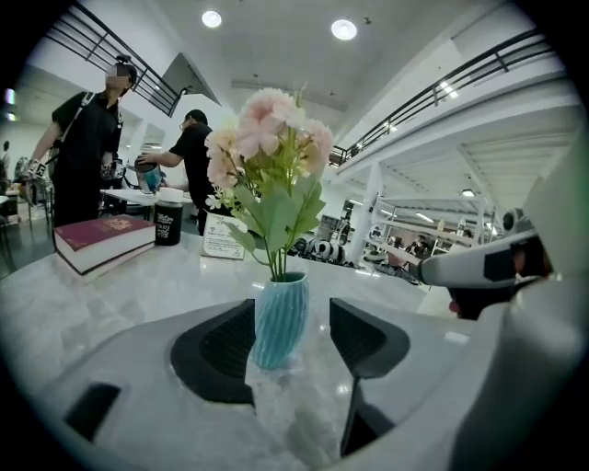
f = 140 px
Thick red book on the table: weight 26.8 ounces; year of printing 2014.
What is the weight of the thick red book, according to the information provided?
The stated weight of the book is 26.8 ounces.
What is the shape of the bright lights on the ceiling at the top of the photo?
Round.
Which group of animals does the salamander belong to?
The salamander belongs to the amphibians.
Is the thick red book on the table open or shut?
It is shut.
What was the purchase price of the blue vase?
The purchase price of the vase cannot be determined from the photo.
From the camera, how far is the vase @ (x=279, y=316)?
10.7 cm
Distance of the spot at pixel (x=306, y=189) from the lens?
11.3 cm
